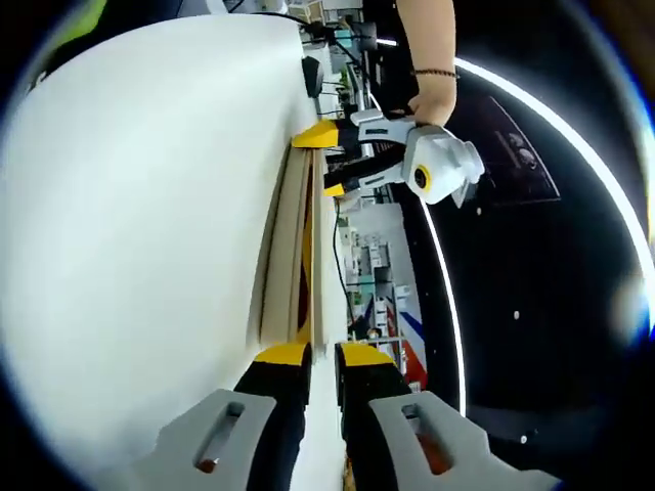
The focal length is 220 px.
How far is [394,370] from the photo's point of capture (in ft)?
0.244

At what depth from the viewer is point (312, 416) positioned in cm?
22.3

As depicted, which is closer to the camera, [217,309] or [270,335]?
[217,309]

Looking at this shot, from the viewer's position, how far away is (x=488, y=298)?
235.7 cm

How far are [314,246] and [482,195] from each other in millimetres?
3180

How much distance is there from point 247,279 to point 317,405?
267mm

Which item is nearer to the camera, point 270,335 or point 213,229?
point 213,229

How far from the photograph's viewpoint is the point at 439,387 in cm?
356.4

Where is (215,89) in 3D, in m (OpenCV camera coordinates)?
(-0.057, -0.081, 0.080)

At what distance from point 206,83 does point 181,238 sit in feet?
0.252

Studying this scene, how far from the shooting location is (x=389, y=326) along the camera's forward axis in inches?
180.63

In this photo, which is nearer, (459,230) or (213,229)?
(213,229)

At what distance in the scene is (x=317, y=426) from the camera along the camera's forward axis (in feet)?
0.794

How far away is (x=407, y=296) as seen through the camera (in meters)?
4.875

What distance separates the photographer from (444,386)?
134.67 inches

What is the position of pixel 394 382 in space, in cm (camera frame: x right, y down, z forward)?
(2.6, 5.2, 6.7)

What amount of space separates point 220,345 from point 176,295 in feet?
0.118
